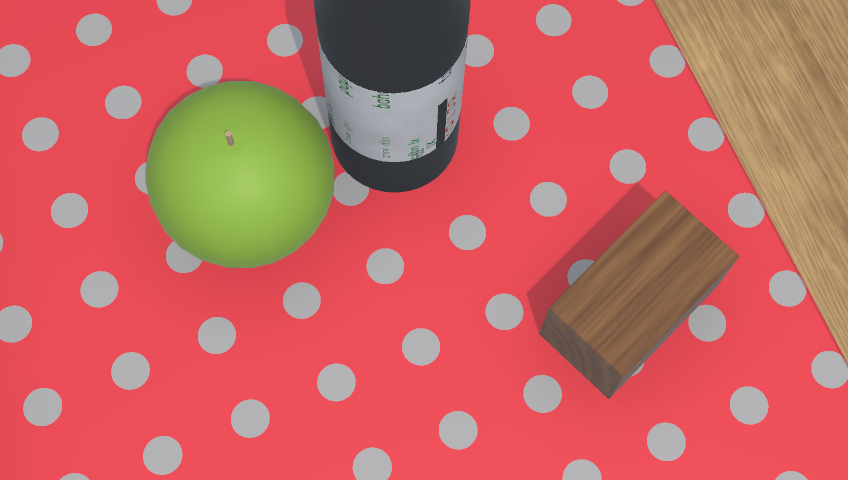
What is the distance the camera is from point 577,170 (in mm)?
680

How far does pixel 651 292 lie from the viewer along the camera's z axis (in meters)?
0.614

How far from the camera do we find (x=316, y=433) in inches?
25.23

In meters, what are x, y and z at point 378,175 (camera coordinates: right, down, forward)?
(-0.021, -0.029, 0.656)

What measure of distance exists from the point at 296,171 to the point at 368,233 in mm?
73

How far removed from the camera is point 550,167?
68.0 centimetres

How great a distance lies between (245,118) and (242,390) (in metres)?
0.124

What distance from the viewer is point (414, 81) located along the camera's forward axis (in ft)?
1.833

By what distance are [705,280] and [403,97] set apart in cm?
15.4

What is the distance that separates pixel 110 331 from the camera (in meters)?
0.654

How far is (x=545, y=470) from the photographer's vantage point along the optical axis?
2.090 ft

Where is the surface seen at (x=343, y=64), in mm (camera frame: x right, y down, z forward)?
(-31, -67, 556)

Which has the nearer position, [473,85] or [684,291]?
[684,291]

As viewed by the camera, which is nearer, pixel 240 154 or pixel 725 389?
pixel 240 154

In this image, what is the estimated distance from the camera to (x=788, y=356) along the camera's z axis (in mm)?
654

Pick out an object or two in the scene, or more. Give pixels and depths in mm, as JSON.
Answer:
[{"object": "block", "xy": [637, 294], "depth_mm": 614}]

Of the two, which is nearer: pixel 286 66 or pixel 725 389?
pixel 725 389

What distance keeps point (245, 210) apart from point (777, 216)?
43.94 inches
